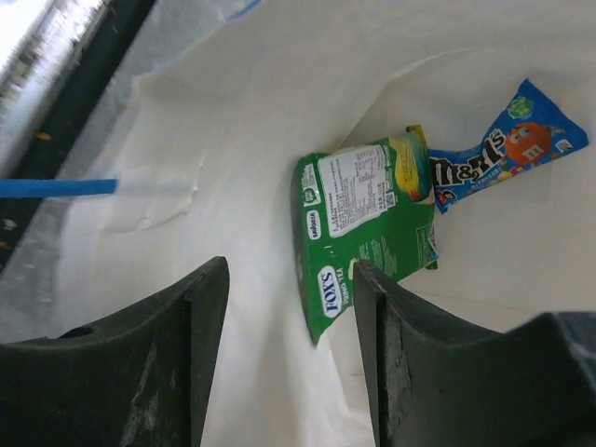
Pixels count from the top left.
- If you tore the picture into two strips with a vertical tear separating the blue handle from the blue packet @ (531, 134), which strip would the blue handle be on, the right or left strip?
a. left b. right
- a
- The blue handle sits toward which compass direction, west or east, if this photo was taken with the camera level and looking south?
a. west b. east
- b
- If both were identical tools, which would look smaller to this wrist camera, the blue packet @ (531, 134) or the blue handle?
a. the blue packet b. the blue handle
- a
- From the wrist camera's view, which side of the blue packet @ (531, 134) faces away from the gripper: left or right?
a. left b. right
- b
- Towing the blue packet @ (531, 134) and the blue handle away from the lens together, is the blue handle the trailing one?
a. yes b. no
- a
